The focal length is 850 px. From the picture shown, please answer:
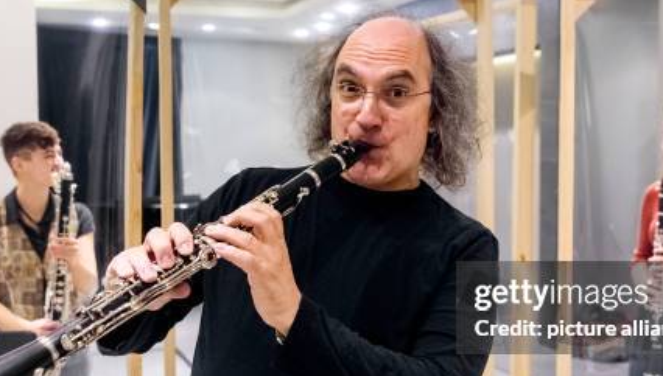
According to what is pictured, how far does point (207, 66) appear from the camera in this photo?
2787 millimetres

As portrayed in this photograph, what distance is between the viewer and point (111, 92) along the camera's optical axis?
8.56ft

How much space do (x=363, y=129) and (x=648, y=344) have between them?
5.36ft

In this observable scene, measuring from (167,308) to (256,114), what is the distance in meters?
1.41

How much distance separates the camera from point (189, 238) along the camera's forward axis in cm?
128

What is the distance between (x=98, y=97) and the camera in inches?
102

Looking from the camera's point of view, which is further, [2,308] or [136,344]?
[2,308]

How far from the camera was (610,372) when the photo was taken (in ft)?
9.65

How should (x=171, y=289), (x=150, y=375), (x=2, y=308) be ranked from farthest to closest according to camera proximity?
(x=150, y=375)
(x=2, y=308)
(x=171, y=289)

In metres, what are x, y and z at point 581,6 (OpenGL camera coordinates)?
(0.78, 0.57, -2.65)

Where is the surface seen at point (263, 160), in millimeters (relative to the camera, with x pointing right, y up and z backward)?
(-219, 88, -2777)

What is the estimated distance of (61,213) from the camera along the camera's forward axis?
255 centimetres

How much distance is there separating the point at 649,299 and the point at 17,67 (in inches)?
80.1

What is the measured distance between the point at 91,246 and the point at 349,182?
1.37m

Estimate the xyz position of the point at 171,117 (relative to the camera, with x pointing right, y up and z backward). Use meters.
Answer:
(-0.48, 0.21, -2.59)

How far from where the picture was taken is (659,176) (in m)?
2.69

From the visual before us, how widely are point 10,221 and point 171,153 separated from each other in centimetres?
50

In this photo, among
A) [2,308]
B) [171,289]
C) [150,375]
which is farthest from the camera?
[150,375]

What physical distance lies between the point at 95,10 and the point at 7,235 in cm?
71

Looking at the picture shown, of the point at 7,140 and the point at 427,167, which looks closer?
the point at 427,167

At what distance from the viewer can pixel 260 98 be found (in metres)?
2.81

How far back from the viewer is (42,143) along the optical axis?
2.54m
